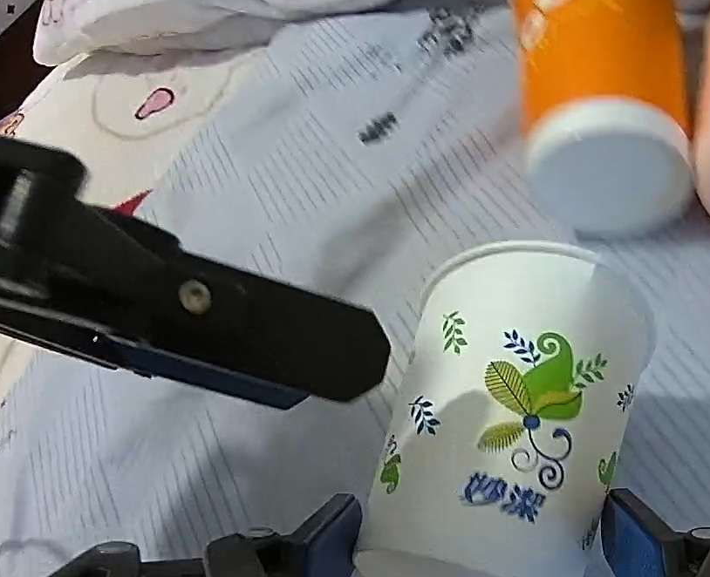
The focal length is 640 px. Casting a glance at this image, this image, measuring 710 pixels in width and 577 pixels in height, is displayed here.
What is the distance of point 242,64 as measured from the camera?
494 mm

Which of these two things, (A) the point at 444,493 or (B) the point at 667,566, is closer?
(B) the point at 667,566

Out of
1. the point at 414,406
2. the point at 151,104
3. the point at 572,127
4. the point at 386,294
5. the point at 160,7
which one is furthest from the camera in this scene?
the point at 151,104

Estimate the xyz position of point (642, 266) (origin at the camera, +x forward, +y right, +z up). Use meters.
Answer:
(0.215, 0.101, 0.009)

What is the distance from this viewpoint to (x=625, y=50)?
203 millimetres

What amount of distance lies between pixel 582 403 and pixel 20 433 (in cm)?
29.6

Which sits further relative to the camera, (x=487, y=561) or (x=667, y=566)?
(x=487, y=561)

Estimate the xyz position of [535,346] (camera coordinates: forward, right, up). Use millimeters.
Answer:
(120, 34, -11)

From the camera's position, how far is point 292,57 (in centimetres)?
42.3

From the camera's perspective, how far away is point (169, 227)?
355 mm

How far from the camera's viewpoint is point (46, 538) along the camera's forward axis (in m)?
0.250

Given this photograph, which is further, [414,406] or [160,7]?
[160,7]

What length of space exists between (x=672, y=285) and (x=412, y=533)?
14.4 cm

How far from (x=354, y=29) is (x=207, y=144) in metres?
0.119

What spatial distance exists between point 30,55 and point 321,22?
90.6 centimetres

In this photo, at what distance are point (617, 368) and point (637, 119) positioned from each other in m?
0.104

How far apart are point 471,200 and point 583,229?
55 mm

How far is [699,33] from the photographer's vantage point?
25.5cm

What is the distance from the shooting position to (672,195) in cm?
20.4

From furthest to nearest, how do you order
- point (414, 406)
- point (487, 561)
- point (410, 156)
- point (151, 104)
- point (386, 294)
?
point (151, 104)
point (410, 156)
point (386, 294)
point (414, 406)
point (487, 561)

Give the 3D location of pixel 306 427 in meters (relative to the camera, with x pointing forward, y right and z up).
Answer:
(0.229, -0.018, -0.049)

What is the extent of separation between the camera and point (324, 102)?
0.375 m

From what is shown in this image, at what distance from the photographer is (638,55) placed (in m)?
0.202
